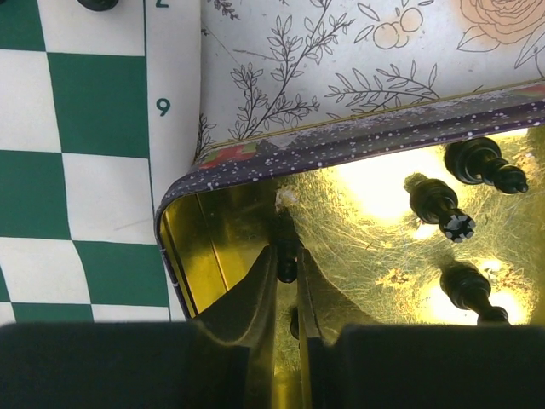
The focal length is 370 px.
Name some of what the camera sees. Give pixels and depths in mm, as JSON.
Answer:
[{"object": "board", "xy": [16, 170], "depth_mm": 154}, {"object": "tin wall", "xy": [409, 123], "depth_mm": 105}]

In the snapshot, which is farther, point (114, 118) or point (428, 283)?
point (428, 283)

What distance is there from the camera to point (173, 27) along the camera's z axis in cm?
13.4

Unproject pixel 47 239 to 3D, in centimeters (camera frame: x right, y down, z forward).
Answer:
(-9.8, 1.5, 16.4)

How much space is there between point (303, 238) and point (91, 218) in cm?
9.1

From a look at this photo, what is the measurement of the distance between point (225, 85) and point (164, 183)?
0.047 meters

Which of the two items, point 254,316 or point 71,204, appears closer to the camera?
point 254,316

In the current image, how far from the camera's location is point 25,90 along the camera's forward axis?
0.143 meters

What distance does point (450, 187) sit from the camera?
0.147 metres

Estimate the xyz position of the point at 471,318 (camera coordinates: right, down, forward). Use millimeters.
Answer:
(98, 56, 173)

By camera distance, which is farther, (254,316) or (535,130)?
(535,130)

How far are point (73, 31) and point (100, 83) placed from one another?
0.019 meters

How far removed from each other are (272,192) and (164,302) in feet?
0.250

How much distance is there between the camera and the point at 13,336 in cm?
3.4

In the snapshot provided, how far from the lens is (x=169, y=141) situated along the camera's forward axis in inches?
5.84

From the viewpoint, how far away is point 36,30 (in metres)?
0.136

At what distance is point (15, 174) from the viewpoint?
0.155m

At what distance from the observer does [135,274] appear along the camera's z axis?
17.1cm
